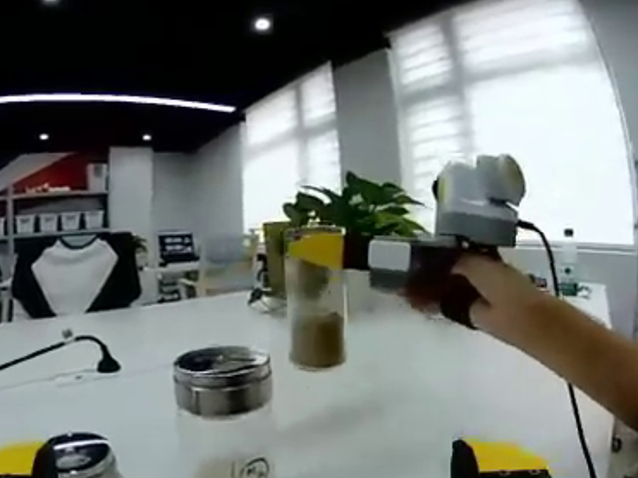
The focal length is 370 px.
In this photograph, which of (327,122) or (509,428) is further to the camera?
(327,122)

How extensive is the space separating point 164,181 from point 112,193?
2.973ft

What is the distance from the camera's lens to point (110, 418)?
0.312 metres

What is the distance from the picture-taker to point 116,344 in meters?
0.600

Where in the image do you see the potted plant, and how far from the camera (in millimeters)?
(358, 205), 962 millimeters

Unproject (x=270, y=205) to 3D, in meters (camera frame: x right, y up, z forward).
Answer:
(-0.545, 0.389, 4.124)

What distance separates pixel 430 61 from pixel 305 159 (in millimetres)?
1670

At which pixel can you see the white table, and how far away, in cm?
(384, 446), 29.3 cm

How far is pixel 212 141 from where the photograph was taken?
16.860 ft

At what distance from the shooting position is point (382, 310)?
36.75 inches

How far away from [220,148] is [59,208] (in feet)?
8.151

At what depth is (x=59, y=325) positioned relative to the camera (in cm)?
73.7

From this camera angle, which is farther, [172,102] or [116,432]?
[172,102]

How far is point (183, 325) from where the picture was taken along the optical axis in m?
0.792

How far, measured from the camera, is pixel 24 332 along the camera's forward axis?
640 millimetres

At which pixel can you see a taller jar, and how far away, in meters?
(227,444), 0.160 meters

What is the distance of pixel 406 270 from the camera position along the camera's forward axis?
257 millimetres

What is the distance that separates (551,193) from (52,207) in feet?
18.105

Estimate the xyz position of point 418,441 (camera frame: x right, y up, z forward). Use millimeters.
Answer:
(103, -187, 299)

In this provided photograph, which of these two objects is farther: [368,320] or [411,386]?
[368,320]
